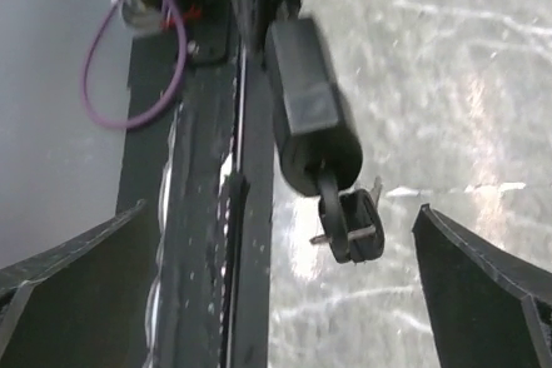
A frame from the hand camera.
Prompt: Camera-to-black padlock at (313, 124) range in centimeters?
Response: 15.0 centimeters

Prompt: Which direction and how far sideways to align the fingertips with the black padlock at (313, 124) in centimeters?
Response: right by 0.9 centimeters

